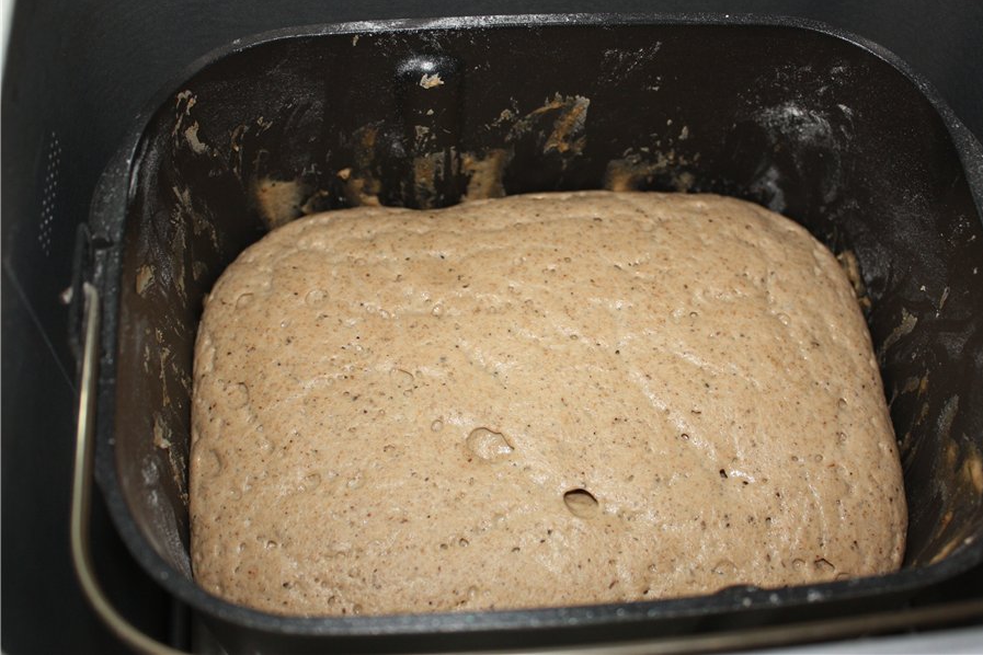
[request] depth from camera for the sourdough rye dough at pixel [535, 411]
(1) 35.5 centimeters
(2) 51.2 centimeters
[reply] 1
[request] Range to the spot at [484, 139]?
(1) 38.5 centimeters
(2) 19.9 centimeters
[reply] 1
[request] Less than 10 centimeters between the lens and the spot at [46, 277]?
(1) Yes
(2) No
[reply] 2
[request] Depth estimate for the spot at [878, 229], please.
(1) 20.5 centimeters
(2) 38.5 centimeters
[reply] 2
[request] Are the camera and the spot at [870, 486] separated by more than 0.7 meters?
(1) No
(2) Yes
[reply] 1
